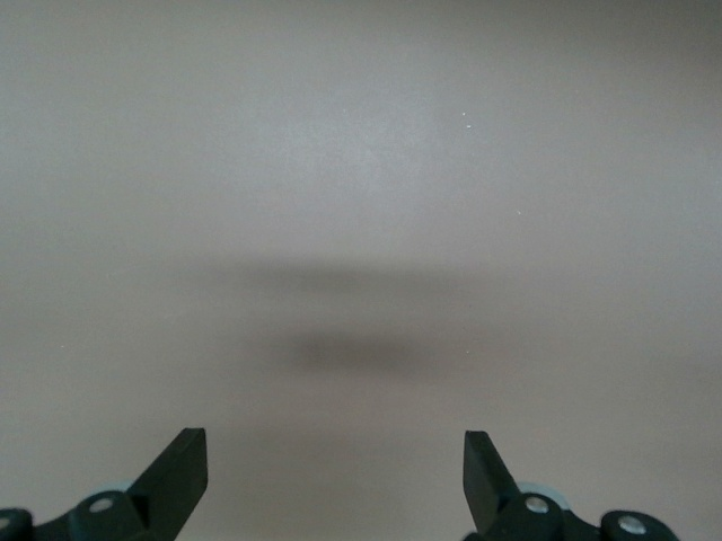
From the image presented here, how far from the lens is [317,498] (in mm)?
502

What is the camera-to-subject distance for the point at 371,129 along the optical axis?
43.9 centimetres

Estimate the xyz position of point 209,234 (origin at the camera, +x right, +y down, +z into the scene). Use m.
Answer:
(-0.161, -0.043, 0.453)

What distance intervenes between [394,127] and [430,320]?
204 mm

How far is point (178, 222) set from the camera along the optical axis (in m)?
0.450

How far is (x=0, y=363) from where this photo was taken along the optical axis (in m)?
0.385

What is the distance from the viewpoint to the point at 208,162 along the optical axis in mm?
441

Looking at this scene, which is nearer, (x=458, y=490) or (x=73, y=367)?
(x=73, y=367)

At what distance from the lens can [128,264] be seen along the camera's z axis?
1.498 ft

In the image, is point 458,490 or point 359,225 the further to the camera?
point 458,490

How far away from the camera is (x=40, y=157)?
0.441 meters

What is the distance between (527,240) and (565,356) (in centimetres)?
13.8

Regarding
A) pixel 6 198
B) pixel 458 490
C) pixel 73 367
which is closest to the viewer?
pixel 6 198

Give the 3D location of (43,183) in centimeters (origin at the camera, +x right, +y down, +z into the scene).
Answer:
(-32.8, -9.6, 44.4)

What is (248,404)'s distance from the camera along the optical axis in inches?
19.00

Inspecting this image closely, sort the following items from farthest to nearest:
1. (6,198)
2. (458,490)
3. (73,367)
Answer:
(458,490) > (73,367) > (6,198)

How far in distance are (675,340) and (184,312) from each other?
1.755ft

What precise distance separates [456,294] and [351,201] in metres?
0.149

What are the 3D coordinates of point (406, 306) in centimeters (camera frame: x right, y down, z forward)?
(4.5, 3.2, 46.9)

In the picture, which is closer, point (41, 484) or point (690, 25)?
point (690, 25)

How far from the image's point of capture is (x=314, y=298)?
466 millimetres

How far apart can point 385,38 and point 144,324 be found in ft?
1.261

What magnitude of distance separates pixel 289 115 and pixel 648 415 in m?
0.510
